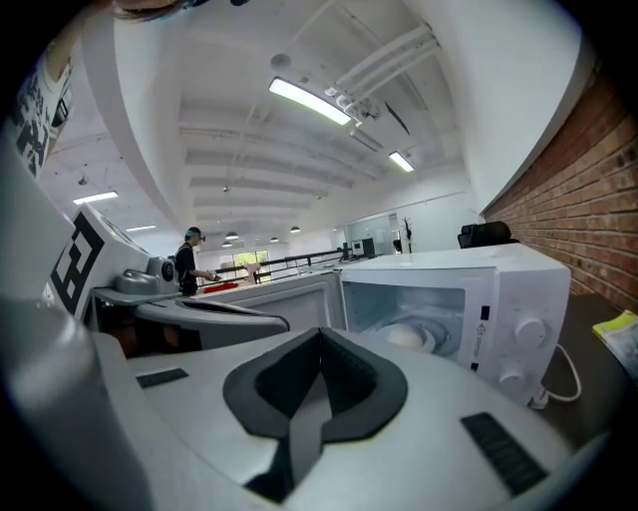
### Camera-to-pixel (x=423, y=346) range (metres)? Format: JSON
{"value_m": 0.26}

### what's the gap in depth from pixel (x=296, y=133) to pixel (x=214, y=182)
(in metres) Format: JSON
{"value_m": 0.88}

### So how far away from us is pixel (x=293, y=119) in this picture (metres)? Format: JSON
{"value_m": 2.10}

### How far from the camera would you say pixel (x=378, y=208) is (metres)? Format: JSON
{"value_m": 4.74}

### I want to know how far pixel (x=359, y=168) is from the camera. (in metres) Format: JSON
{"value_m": 3.99}

